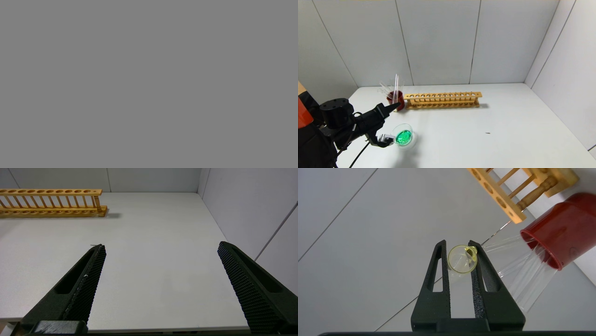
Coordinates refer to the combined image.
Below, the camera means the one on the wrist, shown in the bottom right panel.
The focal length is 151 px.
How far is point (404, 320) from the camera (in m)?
0.52
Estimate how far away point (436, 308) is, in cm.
7.5
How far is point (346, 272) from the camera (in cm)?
52.9
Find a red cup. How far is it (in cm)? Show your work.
Pixel: (561, 228)
Edges: (552, 206), (584, 252)
Apparent span = √((584 - 552)² + (252 - 206)²) = 56 px
Real span ≈ 7.7 cm
Distance = focal length × real span / apparent span = 151 × 7.7 / 56 = 20.8 cm
